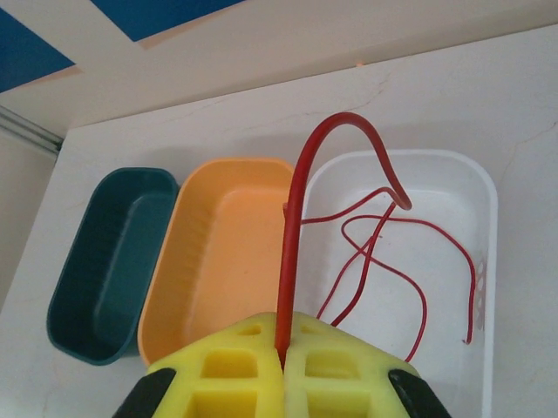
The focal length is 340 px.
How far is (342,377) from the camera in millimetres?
71

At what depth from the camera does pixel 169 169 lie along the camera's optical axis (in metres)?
0.535

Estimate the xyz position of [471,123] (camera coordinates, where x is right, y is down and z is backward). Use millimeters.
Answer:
(203, -90, -356)

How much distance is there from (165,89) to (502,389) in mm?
569

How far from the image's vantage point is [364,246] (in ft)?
1.166

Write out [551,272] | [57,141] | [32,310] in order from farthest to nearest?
[57,141], [32,310], [551,272]

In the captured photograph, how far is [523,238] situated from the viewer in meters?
0.302

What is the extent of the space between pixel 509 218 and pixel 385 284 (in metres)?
0.128

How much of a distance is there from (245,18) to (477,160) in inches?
12.06

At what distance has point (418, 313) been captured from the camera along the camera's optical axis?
317 millimetres

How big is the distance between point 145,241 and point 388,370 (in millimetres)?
489

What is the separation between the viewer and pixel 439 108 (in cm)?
37.7

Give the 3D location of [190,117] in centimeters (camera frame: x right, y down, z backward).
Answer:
(-14.1, -15.0, -55.6)

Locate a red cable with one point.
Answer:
[292,226]

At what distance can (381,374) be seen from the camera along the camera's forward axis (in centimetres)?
6.2

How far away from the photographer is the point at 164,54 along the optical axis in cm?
47.7

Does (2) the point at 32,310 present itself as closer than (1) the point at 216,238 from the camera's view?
No

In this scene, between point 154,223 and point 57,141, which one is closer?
point 154,223

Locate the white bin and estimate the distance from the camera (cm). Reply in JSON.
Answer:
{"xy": [487, 219], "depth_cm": 27.1}
